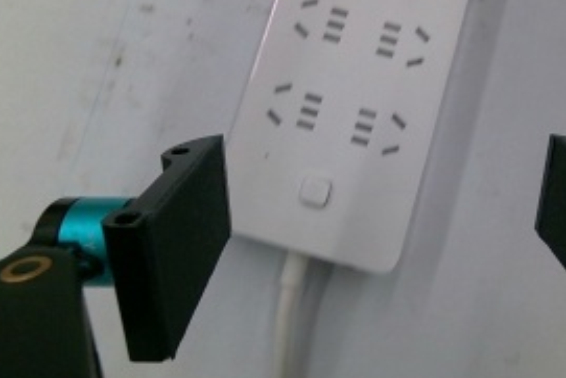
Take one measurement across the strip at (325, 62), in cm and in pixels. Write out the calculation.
Real size ~ 8.4 cm
Opposite edges: (262, 45), (442, 94)
Size in the image = sqrt((442 - 262)**2 + (94 - 45)**2) = 187 px
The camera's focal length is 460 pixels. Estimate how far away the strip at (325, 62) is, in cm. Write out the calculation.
Distance from the camera = focal length * real size / size in the image = 460 * 8.4 / 187 = 20.7 cm
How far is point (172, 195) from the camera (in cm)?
8.0
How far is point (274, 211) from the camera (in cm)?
19.8
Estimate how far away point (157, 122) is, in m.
0.231
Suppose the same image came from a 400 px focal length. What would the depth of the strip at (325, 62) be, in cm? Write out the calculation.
Distance from the camera = focal length * real size / size in the image = 400 * 8.4 / 187 = 18.0 cm
